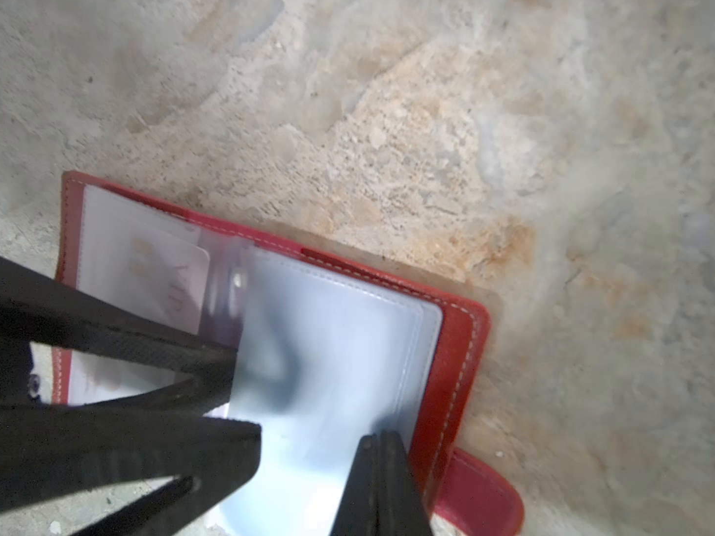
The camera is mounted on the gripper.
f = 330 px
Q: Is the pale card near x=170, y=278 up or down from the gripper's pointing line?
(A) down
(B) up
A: B
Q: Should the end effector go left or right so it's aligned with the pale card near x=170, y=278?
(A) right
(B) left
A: B
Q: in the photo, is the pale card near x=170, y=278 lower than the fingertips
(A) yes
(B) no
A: B
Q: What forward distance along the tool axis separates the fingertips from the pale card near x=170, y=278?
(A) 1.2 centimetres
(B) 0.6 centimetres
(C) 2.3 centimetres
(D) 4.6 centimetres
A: D
